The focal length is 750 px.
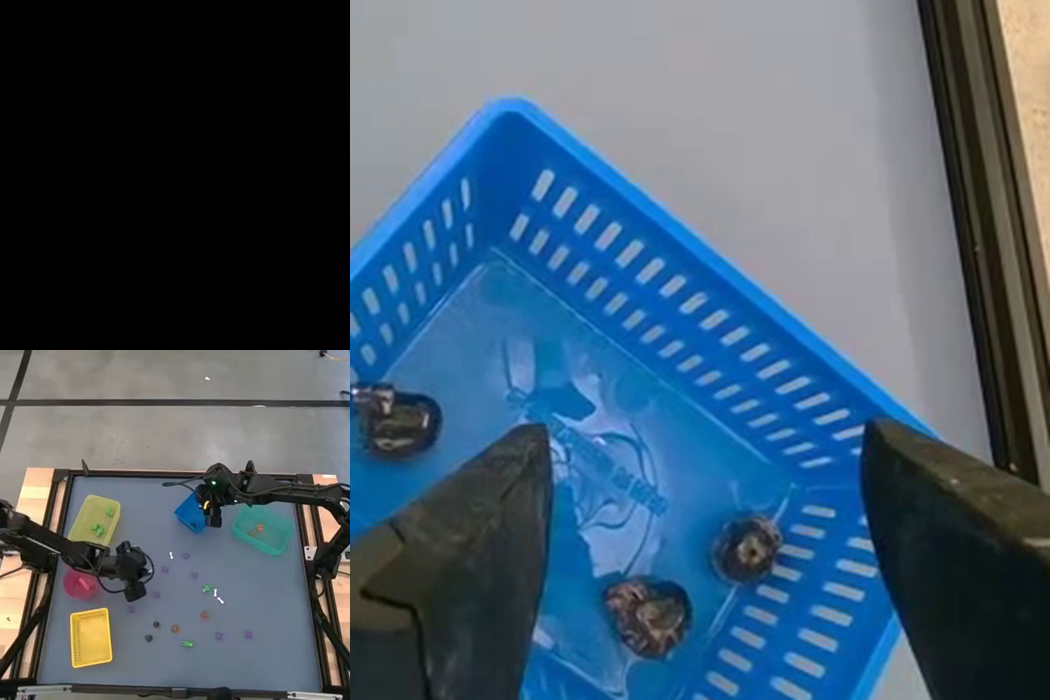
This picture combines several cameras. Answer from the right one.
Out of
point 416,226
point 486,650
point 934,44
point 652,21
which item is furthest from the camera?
point 934,44

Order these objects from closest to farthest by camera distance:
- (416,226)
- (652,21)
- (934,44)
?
(416,226)
(652,21)
(934,44)

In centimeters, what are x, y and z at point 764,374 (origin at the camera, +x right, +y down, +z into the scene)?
(1.7, 0.7, 20.7)

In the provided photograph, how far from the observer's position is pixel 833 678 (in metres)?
0.183

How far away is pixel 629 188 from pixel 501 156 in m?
0.033

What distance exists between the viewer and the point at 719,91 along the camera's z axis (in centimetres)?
26.2

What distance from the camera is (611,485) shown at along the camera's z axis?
0.718 feet

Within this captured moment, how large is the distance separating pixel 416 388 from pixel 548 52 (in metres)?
0.117

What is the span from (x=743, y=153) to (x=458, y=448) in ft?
0.450

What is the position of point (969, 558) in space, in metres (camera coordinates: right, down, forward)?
(0.027, 0.021, 0.079)

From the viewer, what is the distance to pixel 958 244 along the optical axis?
289 mm

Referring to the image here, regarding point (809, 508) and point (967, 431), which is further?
point (967, 431)

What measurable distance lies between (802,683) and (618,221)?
12.3 centimetres

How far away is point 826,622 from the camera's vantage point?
198 millimetres

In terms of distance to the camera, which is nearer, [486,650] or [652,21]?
[486,650]

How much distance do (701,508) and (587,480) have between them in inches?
1.42

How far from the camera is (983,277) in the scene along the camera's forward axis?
280 mm

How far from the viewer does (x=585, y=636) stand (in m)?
0.208

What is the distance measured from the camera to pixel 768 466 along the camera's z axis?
0.784ft

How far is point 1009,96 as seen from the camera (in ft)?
0.953

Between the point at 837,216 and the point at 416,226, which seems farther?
the point at 837,216

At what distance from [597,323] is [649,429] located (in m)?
0.036

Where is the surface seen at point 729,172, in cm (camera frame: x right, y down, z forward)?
(0.9, -6.0, 25.6)
